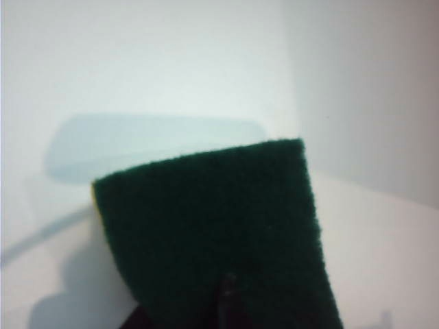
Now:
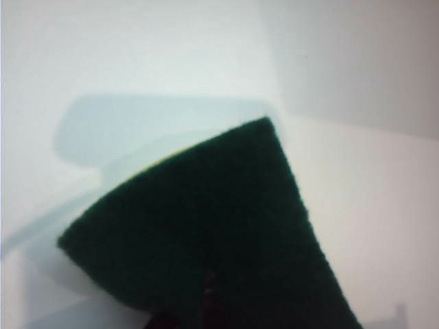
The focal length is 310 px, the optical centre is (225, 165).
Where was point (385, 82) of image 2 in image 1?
[403, 161]
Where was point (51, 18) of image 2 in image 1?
[123, 72]
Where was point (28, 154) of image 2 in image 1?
[85, 193]
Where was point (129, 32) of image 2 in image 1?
[187, 92]
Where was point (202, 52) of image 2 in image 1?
[246, 116]
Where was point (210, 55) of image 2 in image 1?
[254, 119]
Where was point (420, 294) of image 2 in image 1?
out of view
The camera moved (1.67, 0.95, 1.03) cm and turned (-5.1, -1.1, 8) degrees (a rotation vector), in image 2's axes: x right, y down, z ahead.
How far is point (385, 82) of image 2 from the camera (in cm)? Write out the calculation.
In image 1: (403, 161)
Lens distortion: small
Without the rotation = (403, 161) rotated by (5.1, 1.1, -8) degrees = (408, 107)
Disparity in y = 107 - 82 = 25 px
Pixels from centre = 107 - 165 = -58 px
Depth = (focal length · move down - pixels from centre · move ahead) / disparity = (310 · 0.95 - (-58) · 1.03) / 25 = (294.5 - (-59.74)) / 25 = 354.24 / 25 = 14.2 cm
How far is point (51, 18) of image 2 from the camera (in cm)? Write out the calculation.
In image 1: (123, 72)
Lens distortion: small
Without the rotation = (123, 72) rotated by (5.1, 1.1, -8) degrees = (113, 57)
Disparity in x = 113 - 51 = 62 px
Pixels from centre = 113 - 225 = -112 px
Depth = (focal length · move right - pixels from centre · move ahead) / disparity = (310 · 1.67 - (-112) · 1.03) / 62 = (517.7 - (-115.36)) / 62 = 633.06 / 62 = 10.2 cm
